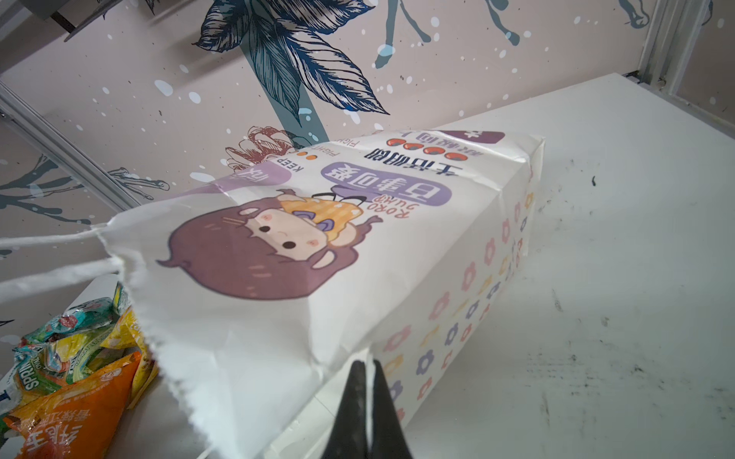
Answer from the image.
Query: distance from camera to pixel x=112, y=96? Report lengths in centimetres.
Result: Somewhere near 55.7 centimetres.
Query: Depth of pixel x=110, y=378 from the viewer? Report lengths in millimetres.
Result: 307 millimetres.
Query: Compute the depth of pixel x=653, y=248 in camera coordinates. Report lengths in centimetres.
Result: About 23.2 centimetres from the camera.
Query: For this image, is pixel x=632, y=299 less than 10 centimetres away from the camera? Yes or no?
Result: no
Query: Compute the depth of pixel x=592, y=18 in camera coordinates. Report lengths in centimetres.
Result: Roughly 39.4 centimetres from the viewpoint.
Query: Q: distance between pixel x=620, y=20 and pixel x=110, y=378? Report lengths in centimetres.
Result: approx 83.9 centimetres
